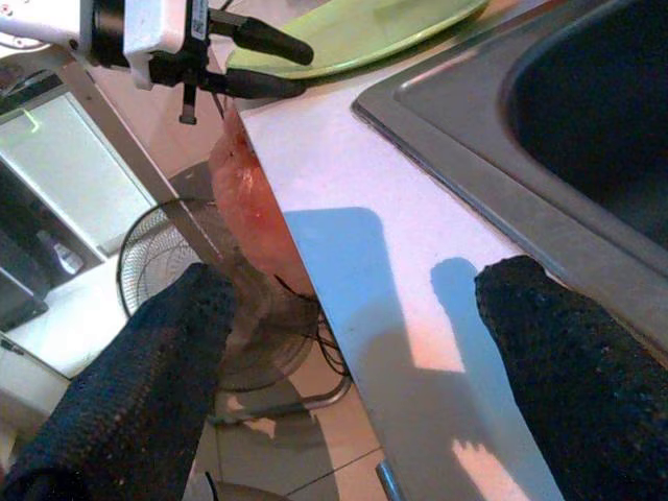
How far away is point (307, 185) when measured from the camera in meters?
0.220

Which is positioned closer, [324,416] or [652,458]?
[652,458]

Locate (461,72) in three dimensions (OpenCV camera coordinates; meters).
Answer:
(0.078, -0.104, 0.251)

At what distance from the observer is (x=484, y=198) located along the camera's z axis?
159 millimetres

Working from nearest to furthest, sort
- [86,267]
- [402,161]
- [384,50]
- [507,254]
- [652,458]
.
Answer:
[652,458]
[507,254]
[402,161]
[384,50]
[86,267]

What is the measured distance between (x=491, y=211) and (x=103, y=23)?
0.829ft

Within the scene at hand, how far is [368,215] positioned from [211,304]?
4.24 inches

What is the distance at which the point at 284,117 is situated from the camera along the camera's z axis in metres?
0.297

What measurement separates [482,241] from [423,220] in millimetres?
27

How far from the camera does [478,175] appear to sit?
6.73 inches

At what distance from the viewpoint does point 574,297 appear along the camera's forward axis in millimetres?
75

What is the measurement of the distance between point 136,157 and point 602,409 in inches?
32.89

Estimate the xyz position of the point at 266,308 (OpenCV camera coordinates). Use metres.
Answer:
(-0.153, 0.146, 0.970)

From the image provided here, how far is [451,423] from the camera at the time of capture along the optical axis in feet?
0.351

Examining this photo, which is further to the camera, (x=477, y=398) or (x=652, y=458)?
(x=477, y=398)

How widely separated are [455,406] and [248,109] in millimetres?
284

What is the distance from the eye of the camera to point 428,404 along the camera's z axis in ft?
0.370

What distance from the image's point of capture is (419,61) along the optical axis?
0.949ft

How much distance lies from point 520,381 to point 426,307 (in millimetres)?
56

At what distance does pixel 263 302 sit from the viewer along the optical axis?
0.965 m

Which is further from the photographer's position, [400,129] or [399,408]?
[400,129]

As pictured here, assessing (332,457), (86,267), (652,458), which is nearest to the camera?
(652,458)

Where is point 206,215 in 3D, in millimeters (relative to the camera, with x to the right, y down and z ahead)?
(-250, -59, 826)
